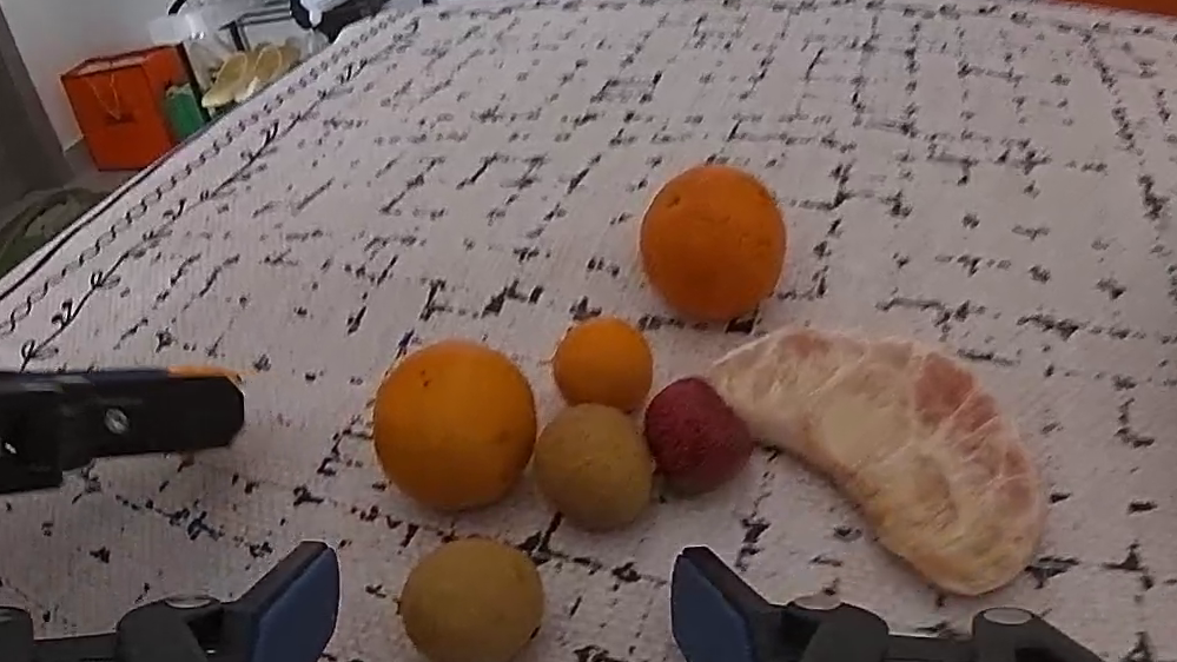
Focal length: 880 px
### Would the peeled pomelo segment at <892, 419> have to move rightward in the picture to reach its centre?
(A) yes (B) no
B

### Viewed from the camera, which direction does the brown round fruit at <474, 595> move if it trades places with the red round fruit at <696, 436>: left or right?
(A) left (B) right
B

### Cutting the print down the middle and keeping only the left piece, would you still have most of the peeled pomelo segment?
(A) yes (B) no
B

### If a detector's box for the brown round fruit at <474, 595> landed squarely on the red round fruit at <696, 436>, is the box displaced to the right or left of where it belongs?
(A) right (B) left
A

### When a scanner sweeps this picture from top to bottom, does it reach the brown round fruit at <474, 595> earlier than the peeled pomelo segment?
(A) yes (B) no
B

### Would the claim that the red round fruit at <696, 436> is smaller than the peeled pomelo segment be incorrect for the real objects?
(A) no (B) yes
A

